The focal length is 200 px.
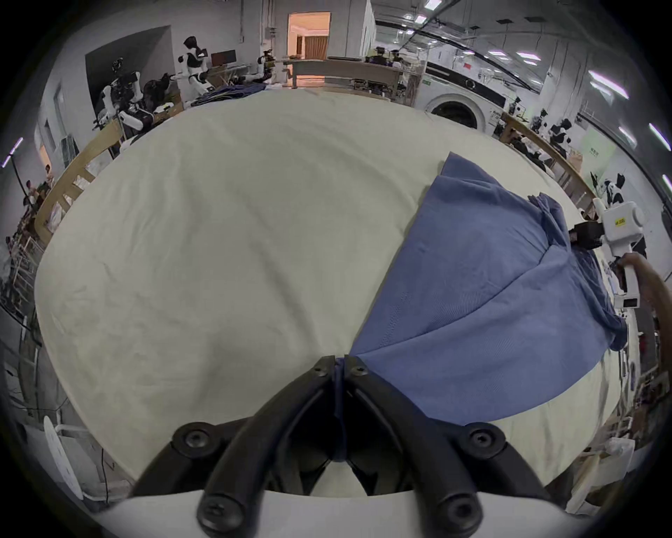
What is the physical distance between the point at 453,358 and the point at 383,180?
0.21 m

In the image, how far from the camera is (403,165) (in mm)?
257

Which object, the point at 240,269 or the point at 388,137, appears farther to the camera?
the point at 388,137

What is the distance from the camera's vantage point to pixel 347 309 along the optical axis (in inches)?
5.40

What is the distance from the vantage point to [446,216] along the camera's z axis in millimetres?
195

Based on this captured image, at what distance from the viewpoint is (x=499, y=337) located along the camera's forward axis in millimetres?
145

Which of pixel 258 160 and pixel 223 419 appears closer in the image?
pixel 223 419

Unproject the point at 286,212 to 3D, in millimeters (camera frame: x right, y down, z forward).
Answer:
(-47, -54, 181)

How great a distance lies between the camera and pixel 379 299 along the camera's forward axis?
14.4 centimetres

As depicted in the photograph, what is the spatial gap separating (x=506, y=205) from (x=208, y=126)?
0.61 meters

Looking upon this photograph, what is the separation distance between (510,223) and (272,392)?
334mm

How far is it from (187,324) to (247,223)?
10.2 centimetres

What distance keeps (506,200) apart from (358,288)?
0.28 meters

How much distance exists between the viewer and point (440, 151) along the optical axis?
32.6 centimetres

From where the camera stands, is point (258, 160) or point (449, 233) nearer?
point (449, 233)

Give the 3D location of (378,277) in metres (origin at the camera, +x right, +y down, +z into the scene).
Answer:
(0.033, 0.007, 0.153)

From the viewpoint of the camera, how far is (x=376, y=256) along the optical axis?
0.16 metres

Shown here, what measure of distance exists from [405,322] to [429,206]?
0.14m

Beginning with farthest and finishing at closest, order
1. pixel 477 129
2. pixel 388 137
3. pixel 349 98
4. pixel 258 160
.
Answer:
pixel 477 129
pixel 349 98
pixel 388 137
pixel 258 160

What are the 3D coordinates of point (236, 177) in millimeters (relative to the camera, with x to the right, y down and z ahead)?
(-123, -114, 209)

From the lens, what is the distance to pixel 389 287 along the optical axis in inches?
5.89

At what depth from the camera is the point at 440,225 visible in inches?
7.38

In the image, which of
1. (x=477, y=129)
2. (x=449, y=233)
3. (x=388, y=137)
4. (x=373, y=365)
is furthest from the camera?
(x=477, y=129)
